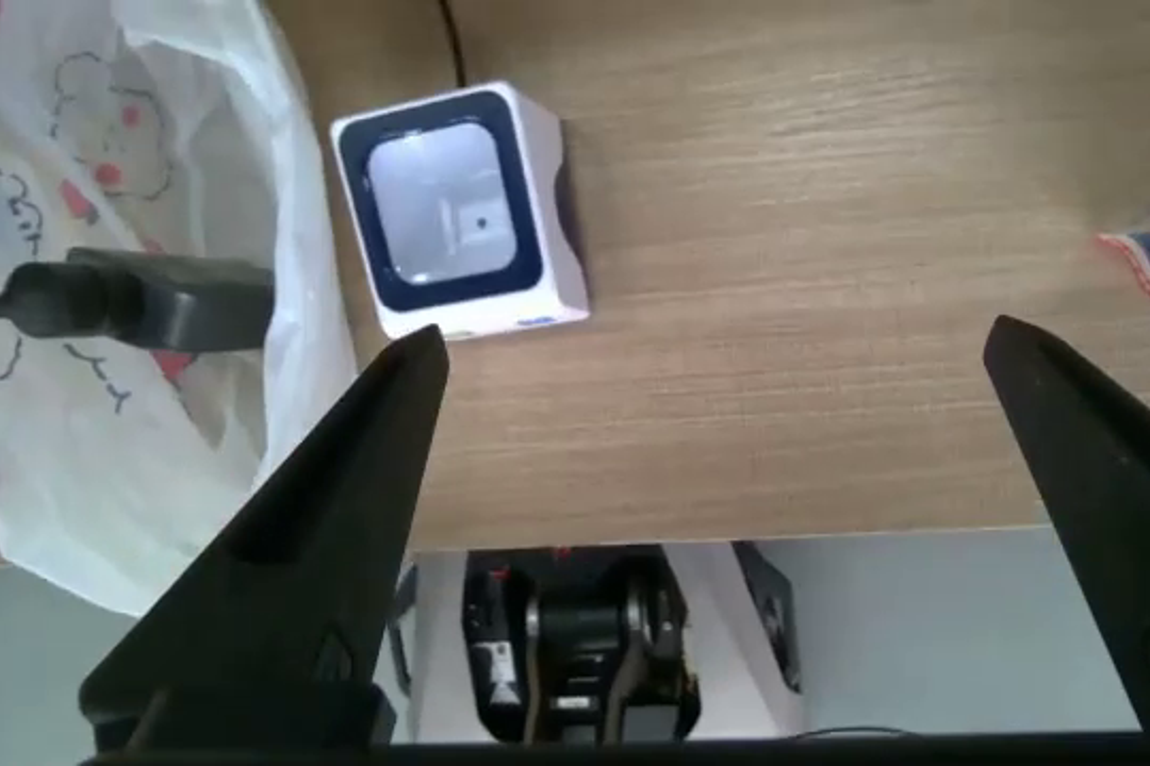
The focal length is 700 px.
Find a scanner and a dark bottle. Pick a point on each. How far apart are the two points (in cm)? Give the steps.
Scanner: at (452, 209), depth ≈ 31.4 cm
Dark bottle: at (160, 303), depth ≈ 31.7 cm
Gap in the image plane ≈ 14.0 cm
Depth gap = 31.7 - 31.4 = 0.3 cm
Total distance = sqrt(gap in the image plane^2 + depth gap^2) = sqrt(14.0^2 + 0.3^2) = 14.0 cm
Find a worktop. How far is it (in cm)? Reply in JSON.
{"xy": [833, 254], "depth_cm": 34.8}
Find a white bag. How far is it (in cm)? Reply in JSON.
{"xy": [107, 490], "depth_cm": 36.0}
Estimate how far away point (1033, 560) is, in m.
1.112
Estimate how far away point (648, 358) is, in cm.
36.5
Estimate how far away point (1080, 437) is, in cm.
9.6
